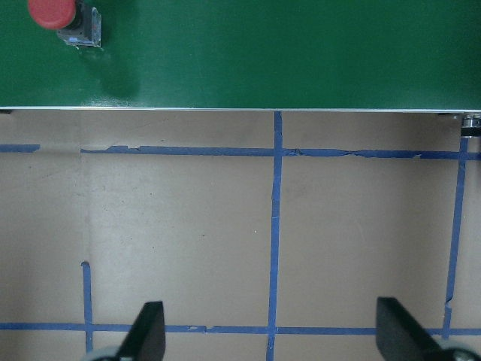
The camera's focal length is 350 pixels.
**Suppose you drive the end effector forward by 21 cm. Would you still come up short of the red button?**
No.

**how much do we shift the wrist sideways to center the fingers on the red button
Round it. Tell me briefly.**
It's 17 cm to the left.

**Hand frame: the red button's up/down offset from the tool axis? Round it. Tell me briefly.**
The red button is 18 cm up.

